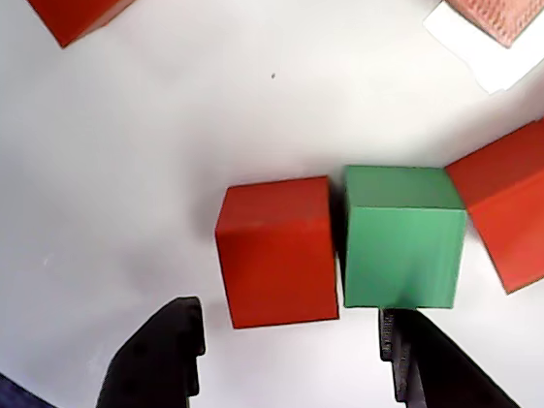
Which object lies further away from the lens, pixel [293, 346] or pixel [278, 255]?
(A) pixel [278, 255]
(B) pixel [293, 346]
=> B
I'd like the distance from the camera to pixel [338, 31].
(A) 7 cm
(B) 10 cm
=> B
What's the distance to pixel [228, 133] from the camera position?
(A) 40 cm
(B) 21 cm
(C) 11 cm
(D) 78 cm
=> C
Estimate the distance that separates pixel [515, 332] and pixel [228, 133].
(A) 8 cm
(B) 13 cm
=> A
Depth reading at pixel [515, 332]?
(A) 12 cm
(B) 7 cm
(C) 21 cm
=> A
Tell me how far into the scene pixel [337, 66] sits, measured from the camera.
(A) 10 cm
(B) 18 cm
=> A
